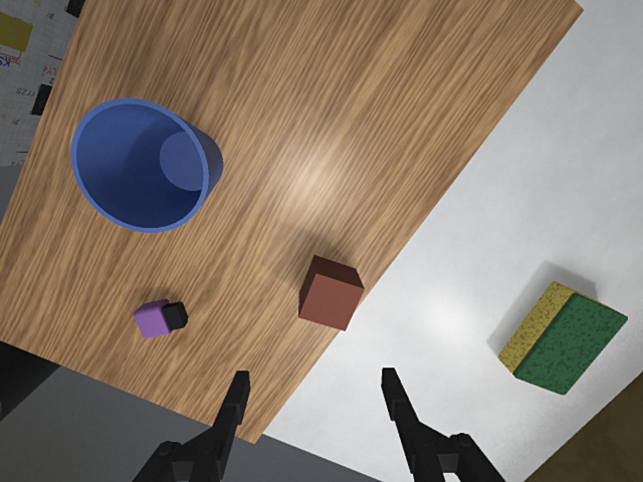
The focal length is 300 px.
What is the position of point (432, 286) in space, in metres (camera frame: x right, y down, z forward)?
(0.112, 0.046, 0.305)

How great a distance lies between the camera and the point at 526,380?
308mm

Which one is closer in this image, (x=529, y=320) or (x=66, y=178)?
(x=66, y=178)

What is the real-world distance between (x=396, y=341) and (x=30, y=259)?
0.356 meters

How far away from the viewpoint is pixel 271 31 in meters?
0.228

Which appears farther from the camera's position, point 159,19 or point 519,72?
point 519,72

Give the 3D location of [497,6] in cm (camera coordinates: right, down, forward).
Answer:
(13.5, -18.0, 23.2)

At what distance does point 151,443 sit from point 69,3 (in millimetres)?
1585

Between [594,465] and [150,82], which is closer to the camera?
[150,82]

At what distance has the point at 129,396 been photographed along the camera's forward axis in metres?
1.261

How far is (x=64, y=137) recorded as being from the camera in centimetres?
24.2

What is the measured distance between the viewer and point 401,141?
258 millimetres

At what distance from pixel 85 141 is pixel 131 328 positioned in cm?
19.7

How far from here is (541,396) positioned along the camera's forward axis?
1.178 feet

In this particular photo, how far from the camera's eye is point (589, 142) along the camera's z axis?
0.269 m

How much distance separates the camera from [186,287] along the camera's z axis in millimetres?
288

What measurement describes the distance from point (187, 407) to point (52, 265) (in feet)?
0.641
